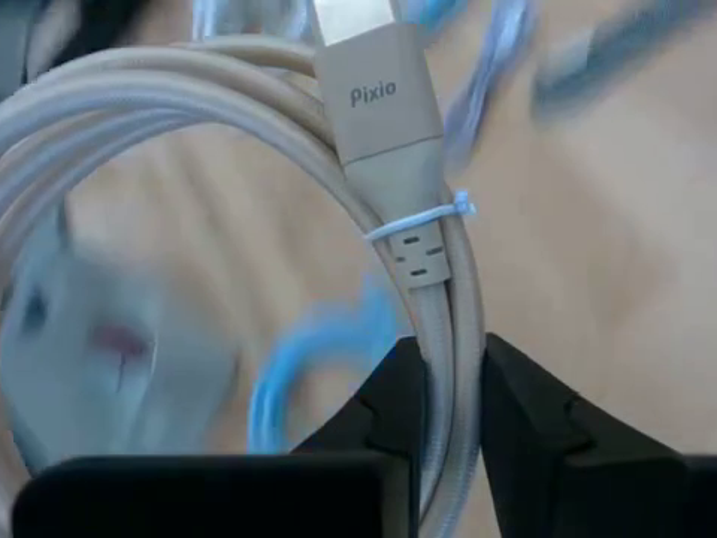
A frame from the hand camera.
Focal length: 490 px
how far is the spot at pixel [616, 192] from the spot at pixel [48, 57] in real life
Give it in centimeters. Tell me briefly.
Around 66.4 cm.
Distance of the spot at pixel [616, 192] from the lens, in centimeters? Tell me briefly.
Looks like 25.8 cm.
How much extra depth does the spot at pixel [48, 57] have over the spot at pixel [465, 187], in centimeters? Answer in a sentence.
The spot at pixel [48, 57] is farther by 30.4 cm.
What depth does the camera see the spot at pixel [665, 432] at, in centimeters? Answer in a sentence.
It's 22.7 cm away.
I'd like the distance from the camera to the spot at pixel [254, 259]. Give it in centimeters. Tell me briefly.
Roughly 40.2 cm from the viewpoint.
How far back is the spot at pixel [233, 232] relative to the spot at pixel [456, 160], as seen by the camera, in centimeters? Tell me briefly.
Estimated 10.5 cm.
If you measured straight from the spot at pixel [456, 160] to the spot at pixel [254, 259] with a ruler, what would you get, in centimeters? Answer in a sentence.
That's roughly 18.4 cm.
